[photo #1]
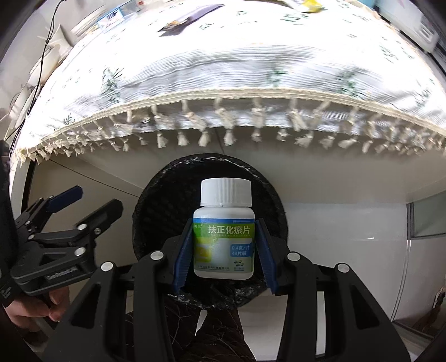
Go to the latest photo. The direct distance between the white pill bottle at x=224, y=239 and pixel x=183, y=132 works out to 5.8 inches.
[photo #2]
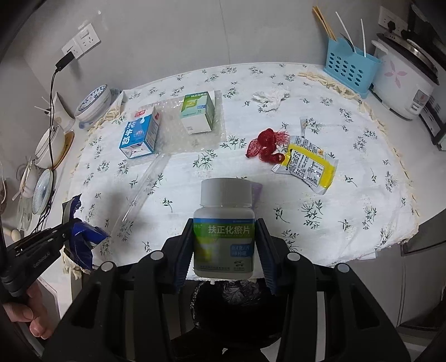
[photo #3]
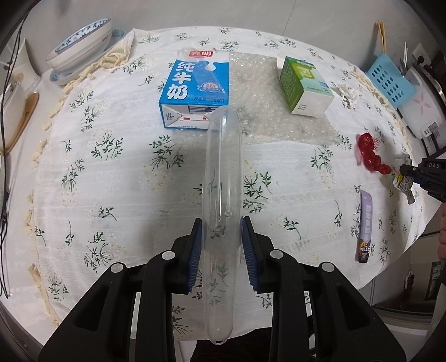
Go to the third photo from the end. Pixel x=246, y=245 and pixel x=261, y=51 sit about 5.1 inches from each other.
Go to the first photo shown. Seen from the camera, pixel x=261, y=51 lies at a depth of 3.6 inches.
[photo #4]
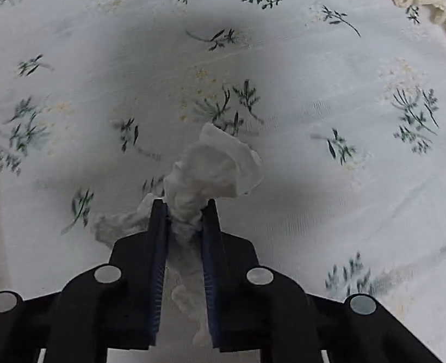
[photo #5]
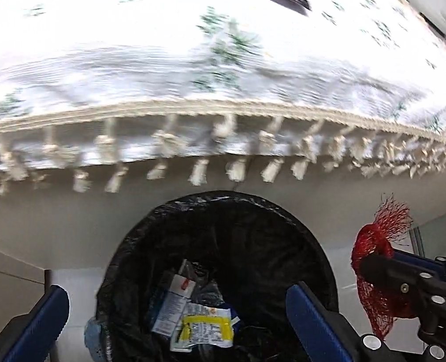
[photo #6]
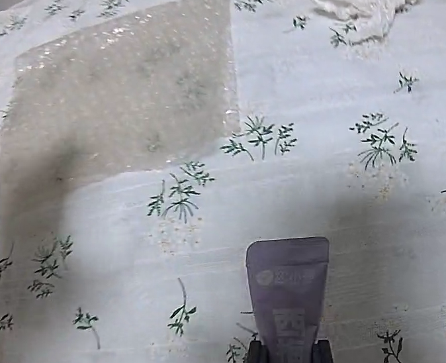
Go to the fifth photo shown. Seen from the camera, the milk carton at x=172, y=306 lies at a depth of 16.4 inches.
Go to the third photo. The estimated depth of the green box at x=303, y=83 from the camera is 6.3 inches.
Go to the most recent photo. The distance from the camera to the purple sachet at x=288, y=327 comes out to 4.6 inches.
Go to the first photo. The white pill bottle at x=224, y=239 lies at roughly 4.0 inches from the camera.
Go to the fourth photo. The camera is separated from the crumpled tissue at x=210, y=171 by 4.9 inches.
